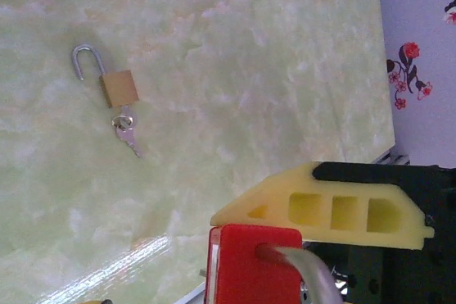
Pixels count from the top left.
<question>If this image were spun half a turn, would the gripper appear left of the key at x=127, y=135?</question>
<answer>Yes.</answer>
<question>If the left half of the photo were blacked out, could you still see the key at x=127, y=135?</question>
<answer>No.</answer>
